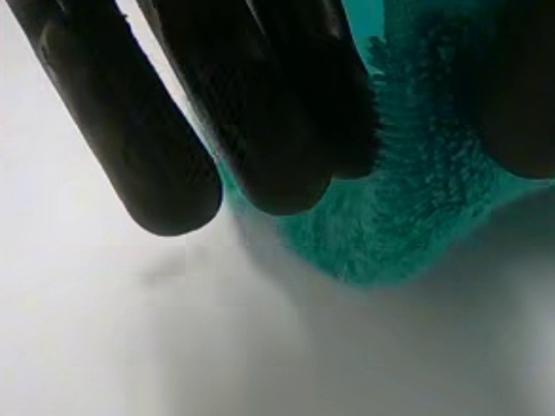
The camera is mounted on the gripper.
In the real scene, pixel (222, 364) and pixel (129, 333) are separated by 0.05 m, point to point.
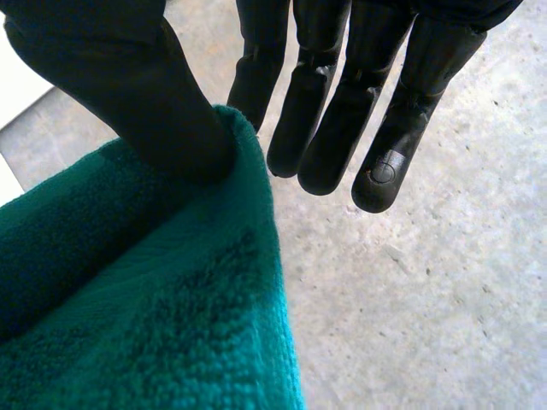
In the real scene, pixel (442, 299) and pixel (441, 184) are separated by 0.23 m, point to point.
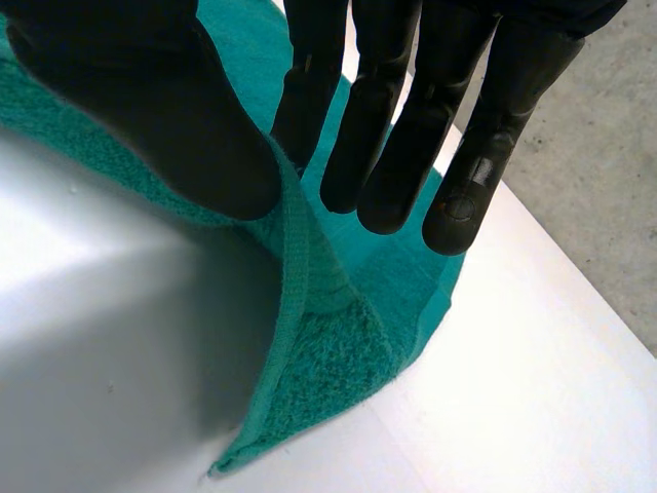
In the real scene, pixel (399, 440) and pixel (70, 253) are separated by 0.18 m, point to point.
